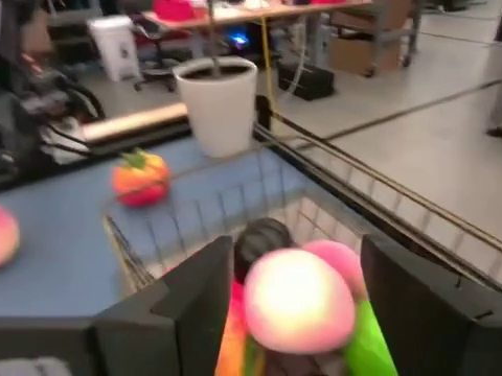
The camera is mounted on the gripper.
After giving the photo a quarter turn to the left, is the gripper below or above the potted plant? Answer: above
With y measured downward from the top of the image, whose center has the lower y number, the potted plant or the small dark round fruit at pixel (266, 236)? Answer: the potted plant
